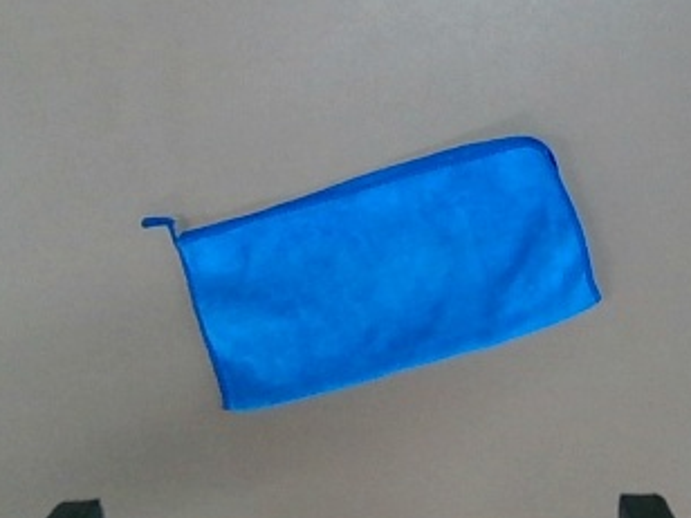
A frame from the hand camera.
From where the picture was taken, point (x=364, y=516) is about 70 cm away.
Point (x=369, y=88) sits 63 cm from the camera.
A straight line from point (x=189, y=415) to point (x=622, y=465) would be 34 cm long.
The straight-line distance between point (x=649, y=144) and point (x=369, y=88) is 21 cm.
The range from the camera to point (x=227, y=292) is 67 cm.
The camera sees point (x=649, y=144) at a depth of 62 cm.
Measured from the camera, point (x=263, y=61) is 64 cm away.
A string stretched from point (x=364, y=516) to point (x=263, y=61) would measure 36 cm.
